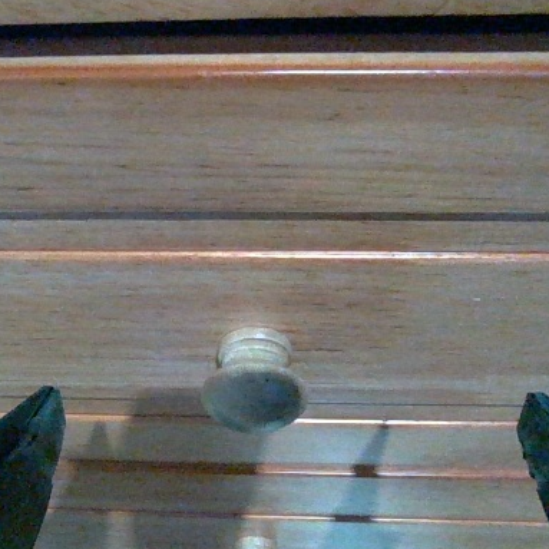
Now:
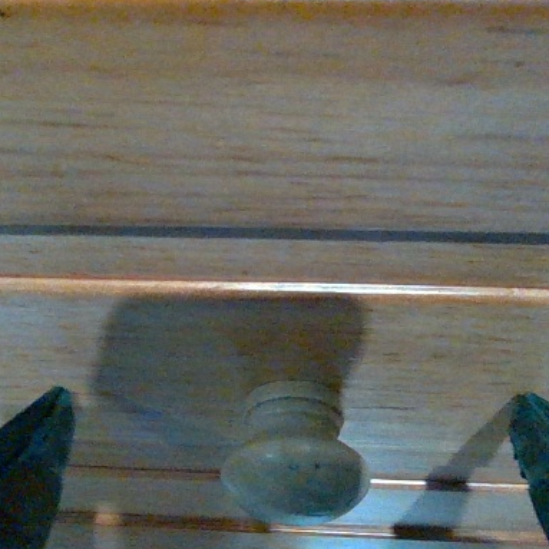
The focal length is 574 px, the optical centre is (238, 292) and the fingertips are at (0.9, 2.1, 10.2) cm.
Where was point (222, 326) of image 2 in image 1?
[199, 284]
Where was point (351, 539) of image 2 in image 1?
[313, 479]
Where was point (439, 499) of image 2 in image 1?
[376, 435]
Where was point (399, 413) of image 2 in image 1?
[332, 354]
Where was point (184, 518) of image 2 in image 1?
[181, 463]
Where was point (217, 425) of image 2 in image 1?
[201, 368]
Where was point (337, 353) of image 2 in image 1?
[281, 304]
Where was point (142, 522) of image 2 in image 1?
[147, 468]
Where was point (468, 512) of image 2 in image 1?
[401, 447]
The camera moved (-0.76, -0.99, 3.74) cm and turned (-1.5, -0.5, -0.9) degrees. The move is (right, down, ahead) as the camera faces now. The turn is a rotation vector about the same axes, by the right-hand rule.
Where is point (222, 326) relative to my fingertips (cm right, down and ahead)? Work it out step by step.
Match in image 1: (199, 284)
Lens distortion: small
Corrected for the turn = (199, 284) rotated by (1.5, 0.5, 0.9) degrees = (204, 268)
Parallax in y = 268 - 326 = -58 px
Pixels from centre = 268 - 292 = -24 px
Depth = (focal length * move down - pixels from centre * move ahead) / parallax = (574 * (-0.99) - (-24) * 3.74) / (-58) = (-568.26 - (-89.76)) / (-58) = -478.5 / (-58) = 8.2 cm
Right of the camera = (x - centre x) * depth / focal length = (222 - 238) * 8.2 / 574 = -0.2 cm
Down from the camera = (y - centre y) * depth / focal length = (326 - 292) * 8.2 / 574 = 0.5 cm
From the fingertips = (right, down, depth) - fingertips = (-0.2, 0.5, 8.2) - (0.9, 2.1, 10.2) = (-1.1, -1.6, -2.0) cm
Is that point where the fingertips would close? no
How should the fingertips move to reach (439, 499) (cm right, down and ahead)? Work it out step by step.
Match in image 1: (376, 435)
Lens distortion: small
Corrected for the turn = (376, 435) rotated by (1.5, 0.5, 0.9) degrees = (378, 422)
Parallax in y = 422 - 499 = -77 px
Pixels from centre = 422 - 292 = 130 px
Depth = (focal length * move down - pixels from centre * move ahead) / parallax = (574 * (-0.99) - 130 * 3.74) / (-77) = (-568.26 - 486.2) / (-77) = -1054.46 / (-77) = 13.7 cm
Right of the camera = (x - centre x) * depth / focal length = (439 - 238) * 13.7 / 574 = 4.8 cm
Down from the camera = (y - centre y) * depth / focal length = (499 - 292) * 13.7 / 574 = 4.9 cm
From the fingertips = (right, down, depth) - fingertips = (4.8, 4.9, 13.7) - (0.9, 2.1, 10.2) = (3.9, 2.8, 3.5) cm
Is that point where the fingertips would close? no
